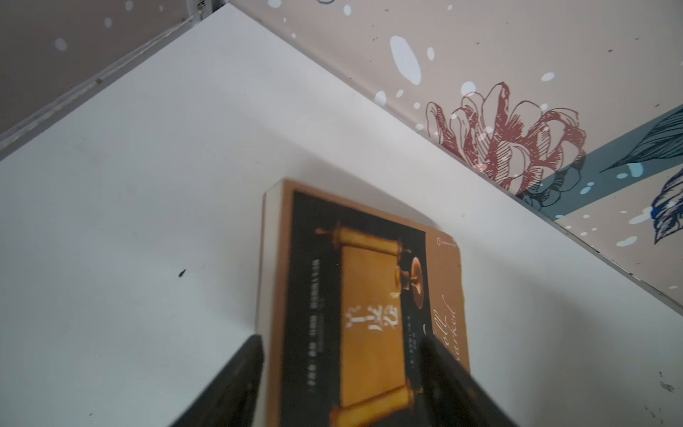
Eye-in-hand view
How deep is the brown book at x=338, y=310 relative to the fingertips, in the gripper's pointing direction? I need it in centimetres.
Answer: 3.2 cm
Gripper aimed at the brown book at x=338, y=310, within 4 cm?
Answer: yes
